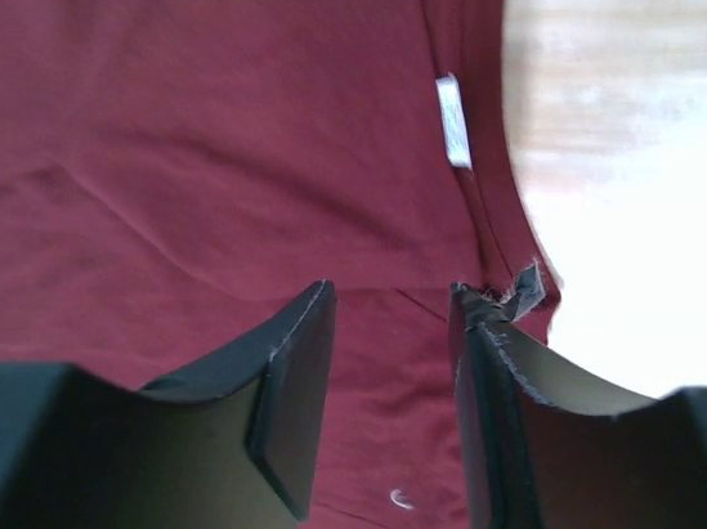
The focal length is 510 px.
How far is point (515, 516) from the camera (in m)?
0.07
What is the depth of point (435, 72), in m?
0.20
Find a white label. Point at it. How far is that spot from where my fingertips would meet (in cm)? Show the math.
Where the fingertips would meet: pixel (389, 290), depth: about 14.9 cm
White label: pixel (455, 120), depth: about 20.6 cm
Forward = object depth - fingertip depth = 20.6 - 14.9 = 5.7 cm
Right of the fingertips: about 2.6 cm
Down from the fingertips: about -6.3 cm
Total distance = sqrt(forward^2 + right^2 + down^2) = sqrt(5.7^2 + 2.6^2 + (-6.3)^2) = 8.9 cm
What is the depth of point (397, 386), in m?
0.26
